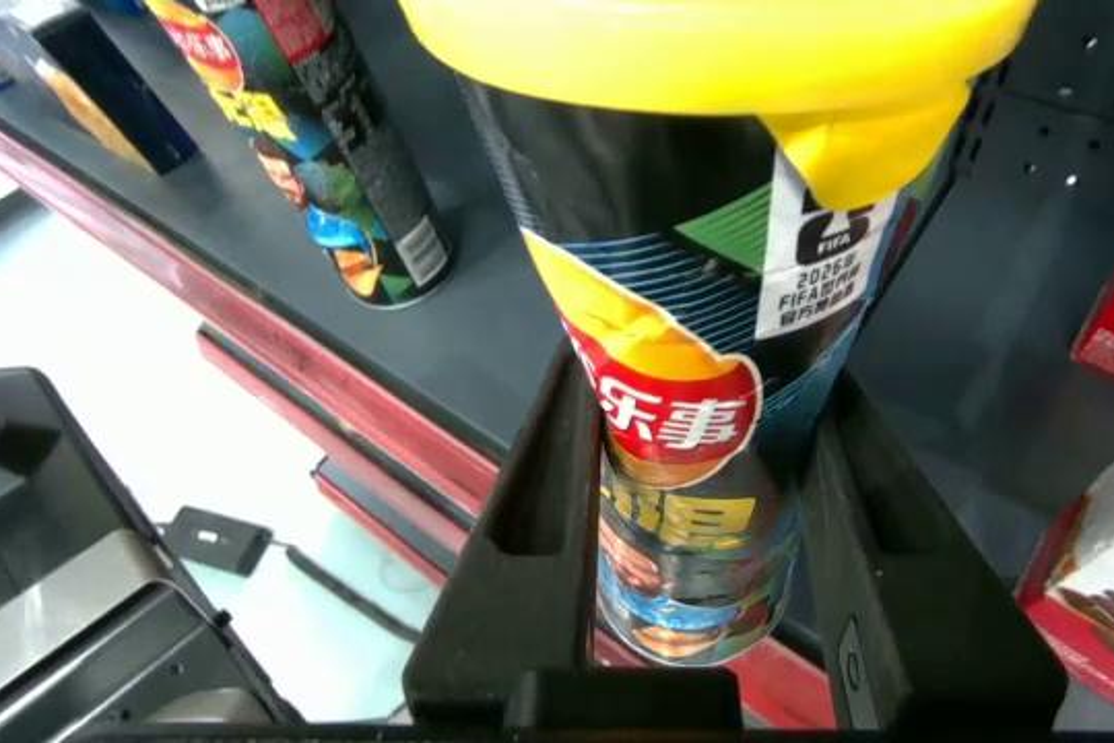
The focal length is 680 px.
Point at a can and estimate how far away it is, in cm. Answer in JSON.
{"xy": [269, 50], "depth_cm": 24.2}
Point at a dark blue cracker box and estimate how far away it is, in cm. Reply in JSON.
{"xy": [54, 50], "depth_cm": 38.3}
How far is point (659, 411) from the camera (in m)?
0.088
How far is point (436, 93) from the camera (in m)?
0.499
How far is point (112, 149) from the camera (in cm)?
46.9
